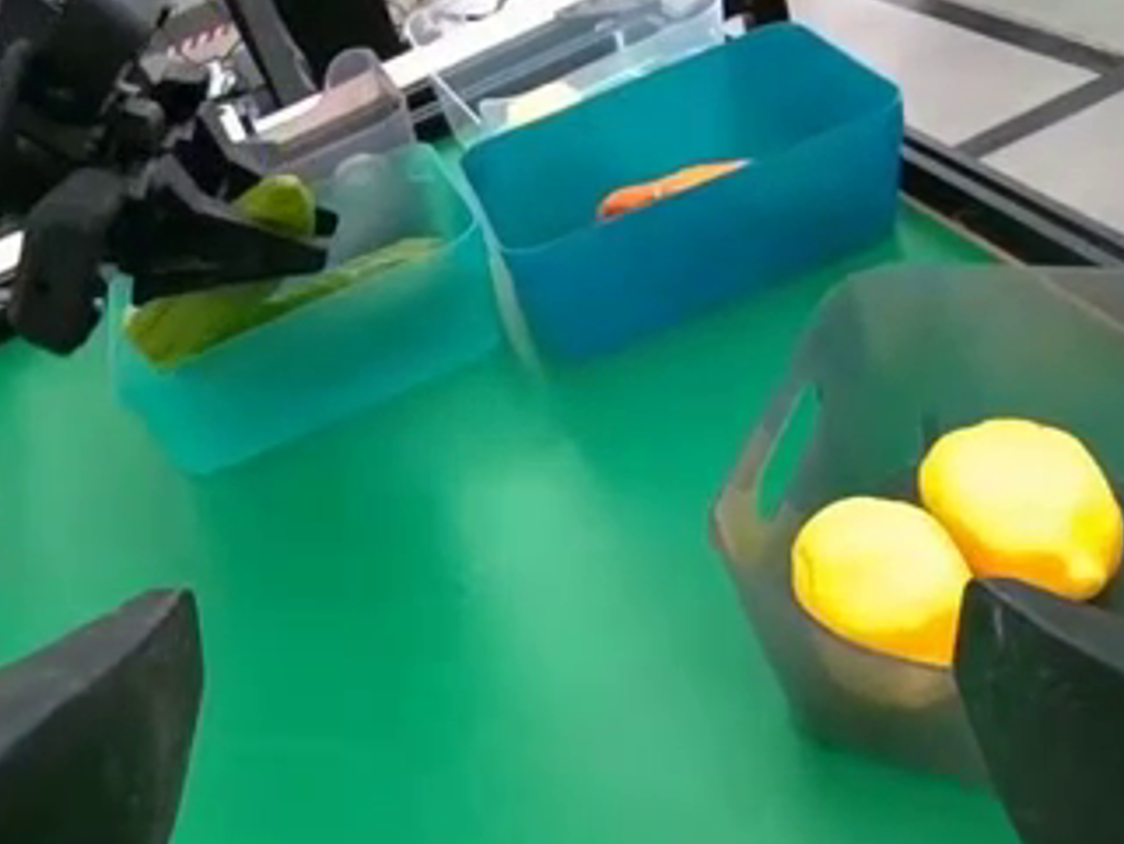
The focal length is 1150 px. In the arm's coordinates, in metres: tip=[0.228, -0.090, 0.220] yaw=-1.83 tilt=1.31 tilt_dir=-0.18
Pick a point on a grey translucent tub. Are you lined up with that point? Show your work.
Grey translucent tub: pixel (873, 422)
Where the gripper would land if lowered vertically: below the picture
Offset right in the picture ≈ 0.085 m
Offset up in the picture ≈ 0.253 m
Picture right, in the arm's axes = (cos(yaw), sin(yaw)) = (cos(-1.83), sin(-1.83)) = (-0.256, -0.967)
Picture up, in the arm's axes = (-sin(yaw), cos(yaw)) = (0.967, -0.256)
Move = offset right × picture right + offset up × picture up = 0.085 × (-0.256, -0.967) + 0.253 × (0.967, -0.256) = (0.223, -0.147) m
Target = tip + move = (0.228, -0.090) + (0.223, -0.147) = (0.451, -0.237) m
Length of the move = √(0.223² + (-0.147)²) = 0.267 m
Lined up (within 0.02 m)? 0.267 ≥ 0.02, so no
